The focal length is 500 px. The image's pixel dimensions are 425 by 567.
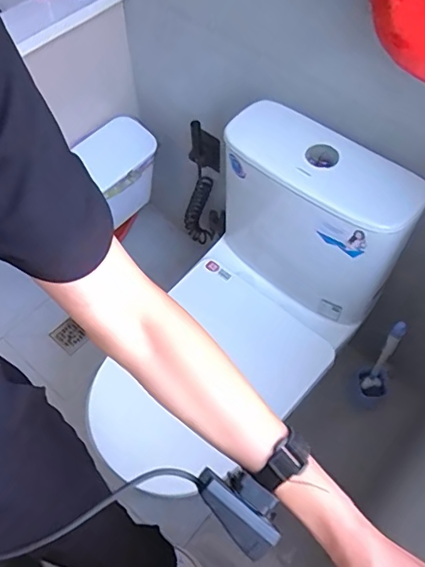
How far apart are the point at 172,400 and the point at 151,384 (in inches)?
0.83

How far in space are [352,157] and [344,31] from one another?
0.21 m

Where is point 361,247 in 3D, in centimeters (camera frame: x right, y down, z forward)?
(25.2, -6.2, 85.7)

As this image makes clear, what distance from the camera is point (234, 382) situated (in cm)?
40.8

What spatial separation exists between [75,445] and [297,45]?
79.3cm

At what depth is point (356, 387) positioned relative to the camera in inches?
51.90

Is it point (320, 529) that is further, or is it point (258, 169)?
point (258, 169)

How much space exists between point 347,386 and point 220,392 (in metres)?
1.00

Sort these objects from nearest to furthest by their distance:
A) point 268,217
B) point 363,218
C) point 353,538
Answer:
1. point 353,538
2. point 363,218
3. point 268,217

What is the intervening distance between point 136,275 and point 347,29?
67.5cm

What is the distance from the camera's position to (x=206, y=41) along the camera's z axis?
107.8 cm

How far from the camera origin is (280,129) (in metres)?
0.90

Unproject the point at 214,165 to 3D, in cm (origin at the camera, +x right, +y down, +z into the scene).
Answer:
(0.3, -30.5, 127.4)

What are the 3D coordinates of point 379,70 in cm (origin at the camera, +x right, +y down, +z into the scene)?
(28.0, -35.9, 83.9)

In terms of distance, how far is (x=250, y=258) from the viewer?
1.17 meters

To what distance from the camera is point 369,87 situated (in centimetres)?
87.4

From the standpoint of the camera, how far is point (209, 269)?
1.11m

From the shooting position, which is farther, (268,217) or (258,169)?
(268,217)

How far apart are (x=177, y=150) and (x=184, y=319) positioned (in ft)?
3.66

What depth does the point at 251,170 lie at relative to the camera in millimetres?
902

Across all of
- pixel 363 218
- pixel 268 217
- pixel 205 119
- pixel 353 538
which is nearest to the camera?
pixel 353 538

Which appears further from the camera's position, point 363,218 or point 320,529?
point 363,218

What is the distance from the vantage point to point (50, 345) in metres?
1.56
